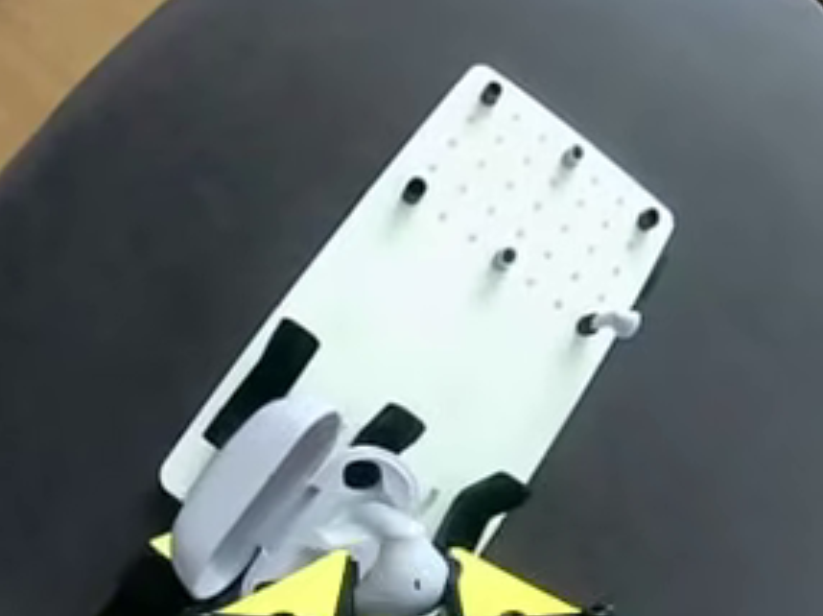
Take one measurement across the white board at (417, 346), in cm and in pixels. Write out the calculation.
Actual size ~ 15.6 cm
Edge pixels: (312, 263), (544, 447)
Apparent size = sqrt((544 - 312)**2 + (447 - 263)**2) = 296 px
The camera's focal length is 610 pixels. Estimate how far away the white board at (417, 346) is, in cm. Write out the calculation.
Depth = focal length * actual size / apparent size = 610 * 15.6 / 296 = 32.1 cm
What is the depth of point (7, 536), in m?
0.259
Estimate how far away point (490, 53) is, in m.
0.349
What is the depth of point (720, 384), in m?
0.354
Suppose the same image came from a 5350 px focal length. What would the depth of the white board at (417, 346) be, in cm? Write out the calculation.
Depth = focal length * actual size / apparent size = 5350 * 15.6 / 296 = 282.0 cm
